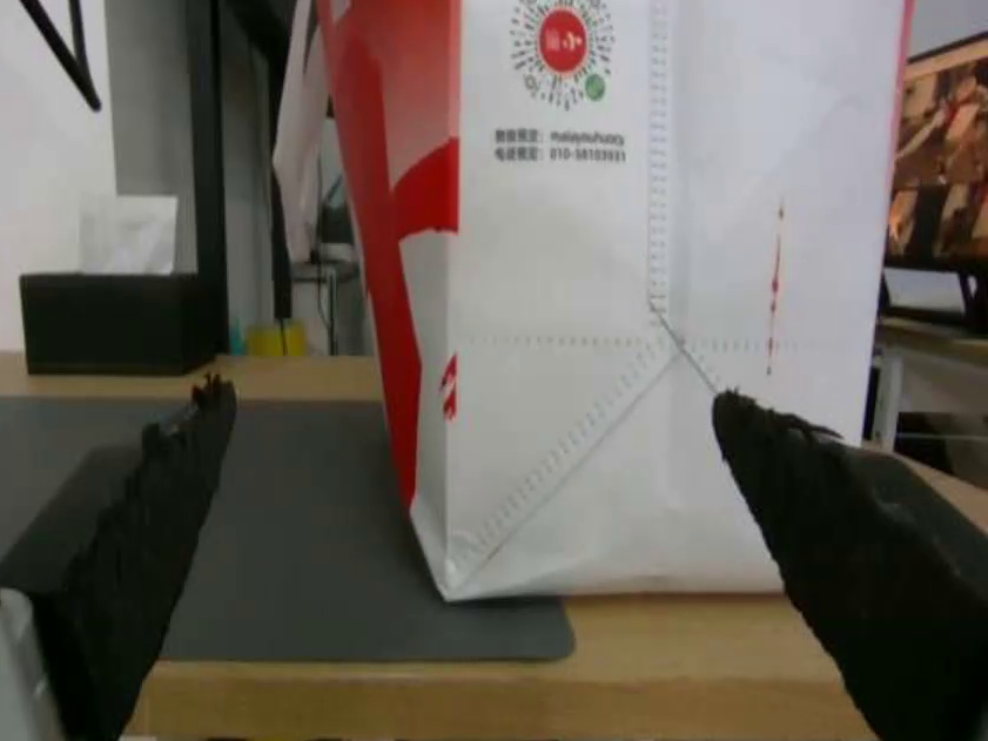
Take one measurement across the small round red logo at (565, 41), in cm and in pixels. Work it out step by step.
True span: about 2.2 cm
Edge pixels: (538, 41), (587, 41)
Apparent span = 587 - 538 = 49 px
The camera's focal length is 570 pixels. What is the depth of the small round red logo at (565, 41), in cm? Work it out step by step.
Distance from the camera = focal length * true span / apparent span = 570 * 2.2 / 49 = 25.6 cm
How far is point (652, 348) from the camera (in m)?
0.256
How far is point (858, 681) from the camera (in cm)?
8.4
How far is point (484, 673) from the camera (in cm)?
24.2
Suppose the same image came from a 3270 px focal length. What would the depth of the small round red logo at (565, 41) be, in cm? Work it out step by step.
Distance from the camera = focal length * true span / apparent span = 3270 * 2.2 / 49 = 146.8 cm
